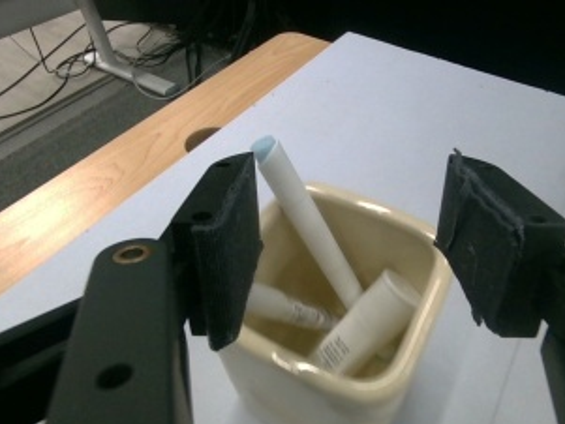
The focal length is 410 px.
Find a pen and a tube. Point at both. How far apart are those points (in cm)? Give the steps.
Pen: at (301, 212), depth ≈ 16.5 cm
Tube: at (366, 318), depth ≈ 17.1 cm
Offset in the image plane ≈ 5.2 cm
Depth offset = 17.1 − 16.5 = 0.6 cm
Total distance = √(offset in the image plane² + depth offset²) = √(5.2² + 0.6²) = 5.2 cm
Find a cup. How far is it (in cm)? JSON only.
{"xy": [338, 394], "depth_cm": 12.5}
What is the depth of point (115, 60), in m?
1.576
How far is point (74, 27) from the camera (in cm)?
187.4
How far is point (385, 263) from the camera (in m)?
0.189
